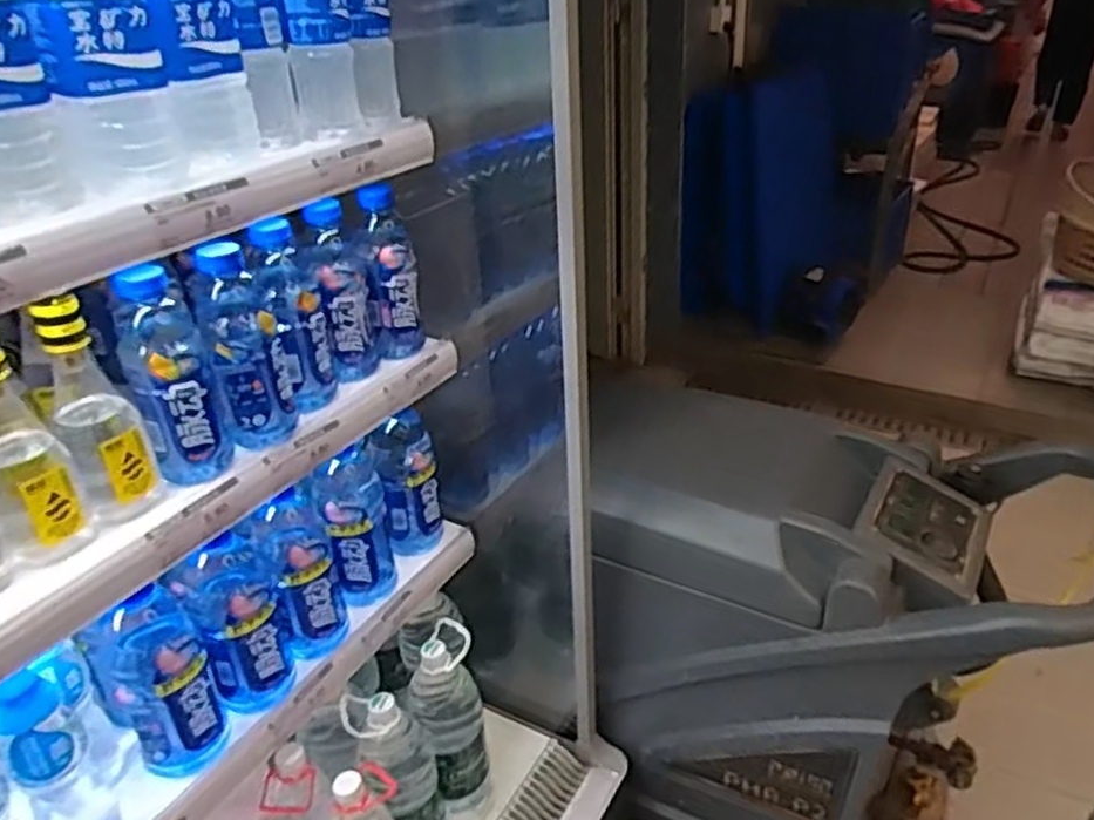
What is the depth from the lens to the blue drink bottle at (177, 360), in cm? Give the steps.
Opposite edges: (133, 266), (200, 484)
Real size across the line of sight ≈ 21.4 cm
Size in pixels = sqrt((200 - 133)^2 + (484 - 266)^2) = 228 px
Focal length ≈ 830 px
Distance = focal length * real size / size in pixels = 830 * 21.4 / 228 = 77.9 cm
